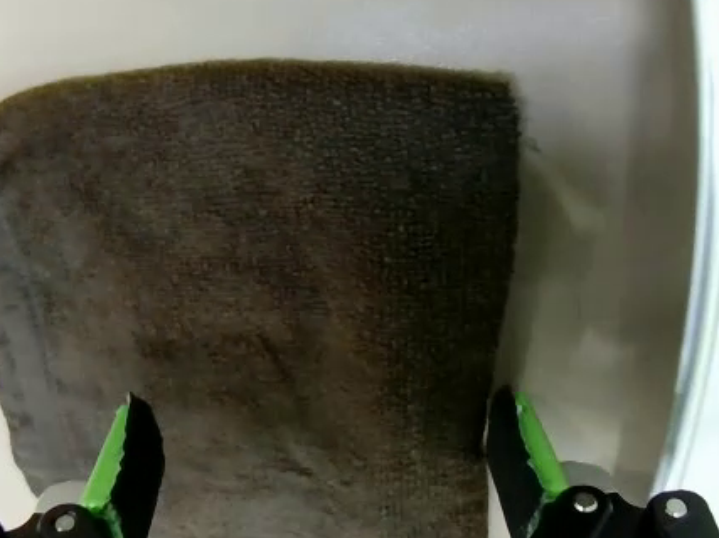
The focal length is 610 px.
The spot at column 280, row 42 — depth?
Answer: 13.1 centimeters, roughly.
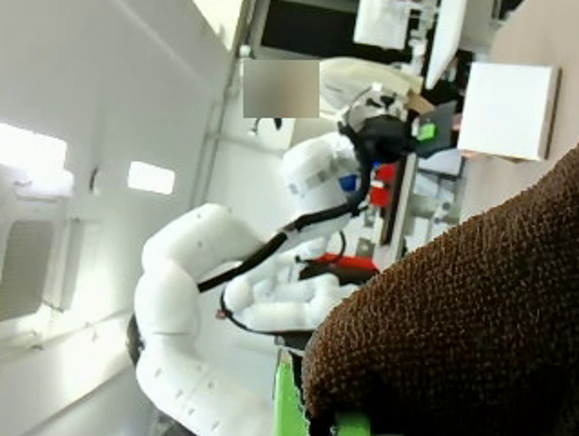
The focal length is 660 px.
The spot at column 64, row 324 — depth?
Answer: 374.6 centimeters, roughly.
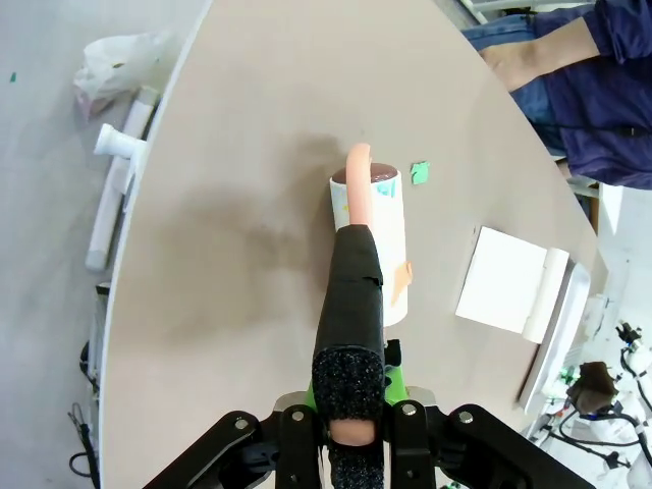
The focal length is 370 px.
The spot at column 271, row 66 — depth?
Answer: 19.3 centimeters, roughly.
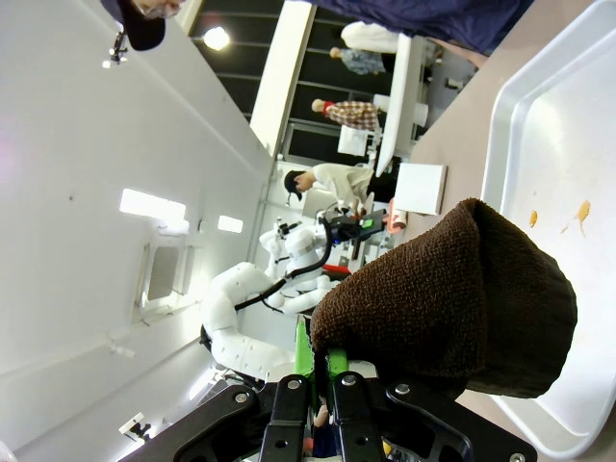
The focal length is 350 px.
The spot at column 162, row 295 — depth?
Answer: 315.8 centimeters, roughly.
